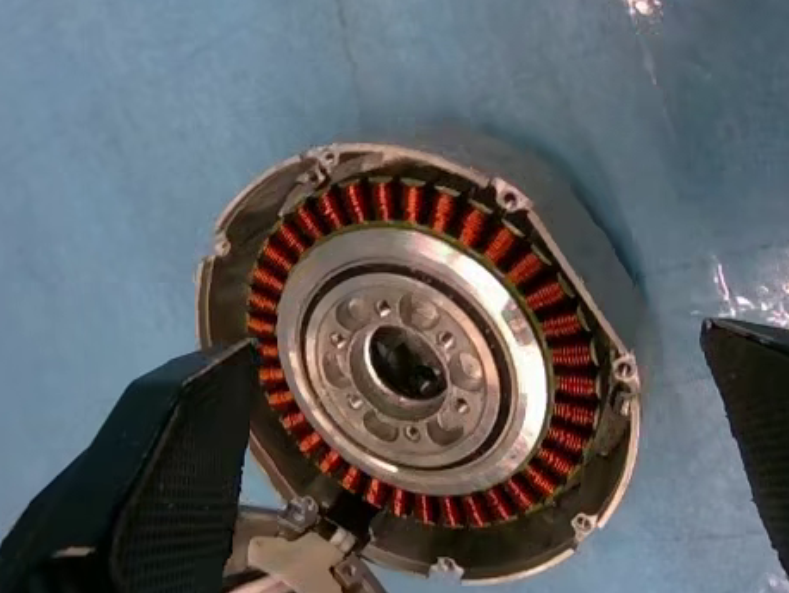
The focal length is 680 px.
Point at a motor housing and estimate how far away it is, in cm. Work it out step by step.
Location: (417, 361)
Edges: (332, 144), (543, 566)
Size in the image = sqrt((543 - 332)^2 + (566 - 144)^2) = 472 px
True size: about 10.0 cm
Depth = focal length * true size / size in the image = 680 * 10.0 / 472 = 14.4 cm
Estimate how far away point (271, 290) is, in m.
0.153
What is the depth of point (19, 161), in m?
0.217
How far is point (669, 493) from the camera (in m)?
0.160
